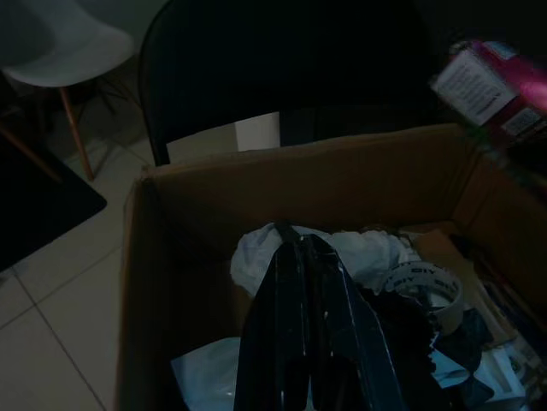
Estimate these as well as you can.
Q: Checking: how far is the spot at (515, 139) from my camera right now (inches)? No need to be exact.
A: The depth is 7 inches.
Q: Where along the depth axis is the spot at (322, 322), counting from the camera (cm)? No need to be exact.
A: 7 centimeters, roughly.
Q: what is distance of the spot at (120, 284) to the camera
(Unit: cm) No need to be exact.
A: About 28 centimeters from the camera.
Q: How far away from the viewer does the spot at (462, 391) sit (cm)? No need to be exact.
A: 30 centimeters or so.
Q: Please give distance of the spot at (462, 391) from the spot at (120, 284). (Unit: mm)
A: The distance is about 306 millimeters.
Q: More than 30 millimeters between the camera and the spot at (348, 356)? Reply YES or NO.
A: YES
